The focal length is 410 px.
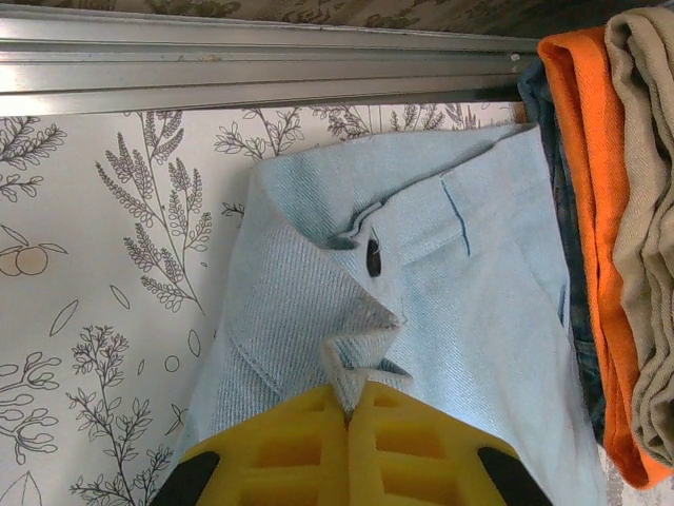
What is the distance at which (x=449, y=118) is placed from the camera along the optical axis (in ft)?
0.847

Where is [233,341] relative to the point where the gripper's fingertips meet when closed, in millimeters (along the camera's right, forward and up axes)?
(-39, 48, 4)

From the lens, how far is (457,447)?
6.4 cm

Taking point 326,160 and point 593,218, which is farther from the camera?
point 593,218

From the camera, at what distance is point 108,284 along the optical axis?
5.85 inches

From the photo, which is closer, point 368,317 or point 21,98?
point 368,317

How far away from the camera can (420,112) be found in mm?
244

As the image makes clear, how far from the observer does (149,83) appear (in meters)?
0.184

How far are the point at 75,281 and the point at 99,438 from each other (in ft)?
0.188

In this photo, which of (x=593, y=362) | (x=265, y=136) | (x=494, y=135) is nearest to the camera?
(x=265, y=136)

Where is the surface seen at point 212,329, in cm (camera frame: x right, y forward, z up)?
(-5.4, 17.1, -3.2)

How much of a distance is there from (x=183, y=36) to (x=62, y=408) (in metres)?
0.176

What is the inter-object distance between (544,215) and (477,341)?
0.113 m

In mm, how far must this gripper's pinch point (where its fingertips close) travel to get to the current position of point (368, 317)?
37

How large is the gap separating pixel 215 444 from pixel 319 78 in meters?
0.190

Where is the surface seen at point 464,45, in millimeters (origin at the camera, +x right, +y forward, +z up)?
(102, 335, 171)

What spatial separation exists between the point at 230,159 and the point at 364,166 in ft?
0.218

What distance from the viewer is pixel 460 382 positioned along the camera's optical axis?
22.9cm

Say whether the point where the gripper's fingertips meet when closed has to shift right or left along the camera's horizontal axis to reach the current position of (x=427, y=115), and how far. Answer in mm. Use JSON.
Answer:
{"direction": "right", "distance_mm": 50}

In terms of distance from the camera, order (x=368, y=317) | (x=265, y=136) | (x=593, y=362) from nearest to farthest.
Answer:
(x=368, y=317), (x=265, y=136), (x=593, y=362)

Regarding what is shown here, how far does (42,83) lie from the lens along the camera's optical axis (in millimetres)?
163

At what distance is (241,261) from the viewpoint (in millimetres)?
153

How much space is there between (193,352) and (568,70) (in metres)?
0.274

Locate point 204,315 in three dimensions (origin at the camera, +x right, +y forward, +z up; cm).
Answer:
(-5.6, 16.9, -2.6)

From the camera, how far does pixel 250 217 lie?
0.158m

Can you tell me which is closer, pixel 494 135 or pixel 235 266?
pixel 235 266

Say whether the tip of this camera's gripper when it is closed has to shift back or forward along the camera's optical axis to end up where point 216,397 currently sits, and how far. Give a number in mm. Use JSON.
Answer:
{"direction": "forward", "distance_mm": 48}
